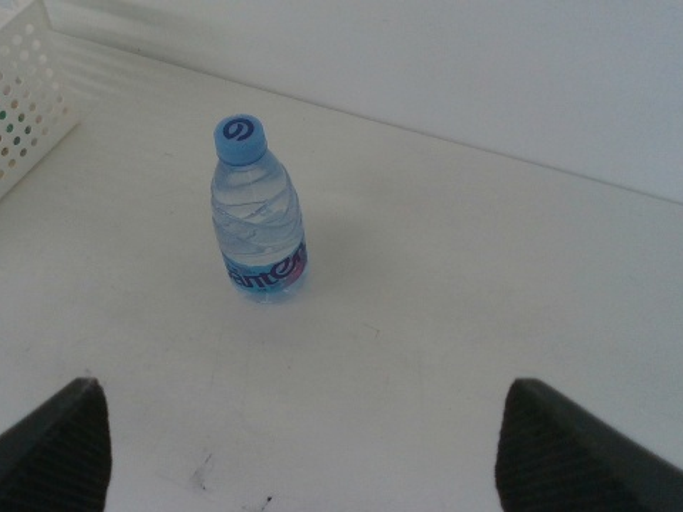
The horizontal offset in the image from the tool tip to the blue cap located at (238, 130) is 1 in left.
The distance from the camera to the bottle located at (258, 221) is 17 in.
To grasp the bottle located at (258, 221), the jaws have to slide left.
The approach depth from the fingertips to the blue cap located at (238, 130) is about 12 in.
